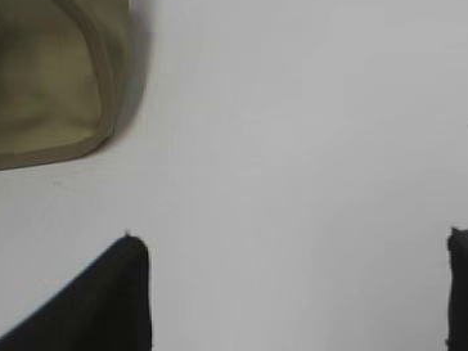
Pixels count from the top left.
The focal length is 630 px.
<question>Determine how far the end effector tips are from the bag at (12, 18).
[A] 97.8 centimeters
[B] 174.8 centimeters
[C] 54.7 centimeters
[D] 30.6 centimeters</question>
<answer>[D] 30.6 centimeters</answer>
